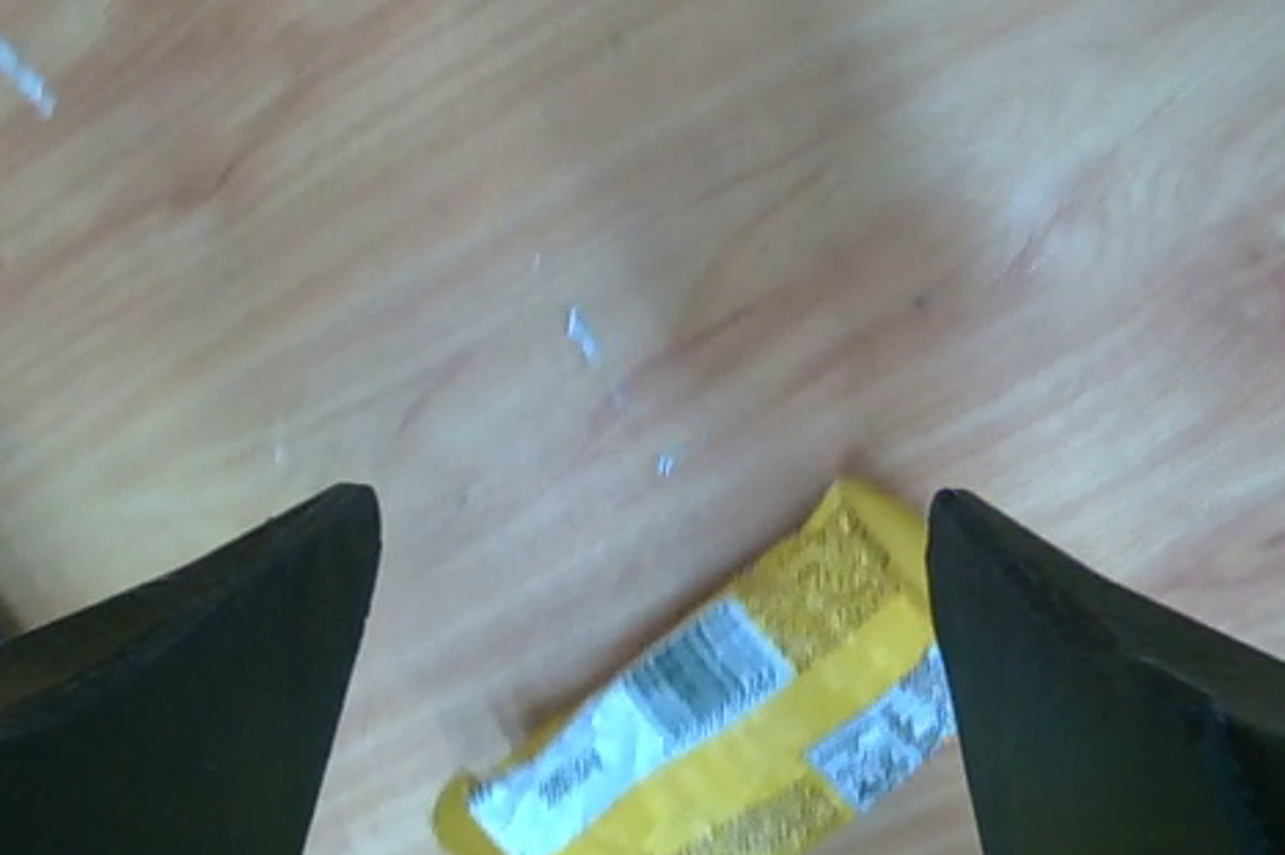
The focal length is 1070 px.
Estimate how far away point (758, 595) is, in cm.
22.0
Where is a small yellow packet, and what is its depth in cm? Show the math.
Pixel: (791, 702)
Edge pixels: (653, 646), (810, 848)
Span in the image = √((810 − 653)² + (848 − 646)²) = 256 px
Physical span ≈ 5.7 cm
Depth = focal length × physical span / span in the image = 1070 × 5.7 / 256 = 23.8 cm
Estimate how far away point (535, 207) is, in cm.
22.7
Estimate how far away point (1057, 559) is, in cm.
11.5
